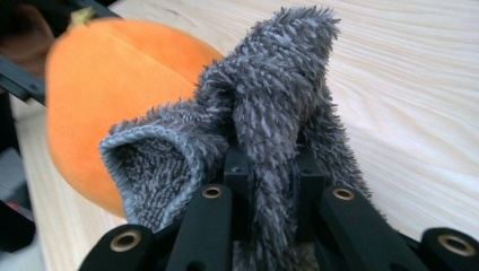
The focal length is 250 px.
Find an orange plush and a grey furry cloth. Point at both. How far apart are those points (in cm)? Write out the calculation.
Orange plush: at (125, 64), depth ≈ 12.3 cm
Grey furry cloth: at (261, 105), depth ≈ 7.8 cm
Gap across the image ≈ 6.9 cm
Depth gap = 12.3 - 7.8 = 4.5 cm
Total distance = √(gap across the image² + depth gap²) = √(6.9² + 4.5²) = 8.2 cm
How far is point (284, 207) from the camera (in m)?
0.074
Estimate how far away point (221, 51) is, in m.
0.278
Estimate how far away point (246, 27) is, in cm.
29.3
